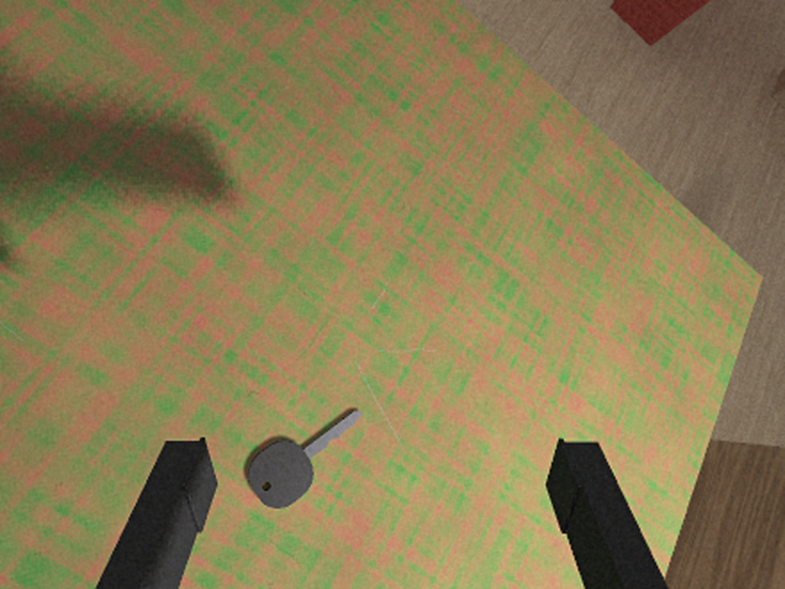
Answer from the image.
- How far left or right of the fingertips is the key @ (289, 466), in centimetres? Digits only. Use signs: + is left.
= +4.2
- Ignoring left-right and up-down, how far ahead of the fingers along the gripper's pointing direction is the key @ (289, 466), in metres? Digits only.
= 0.060
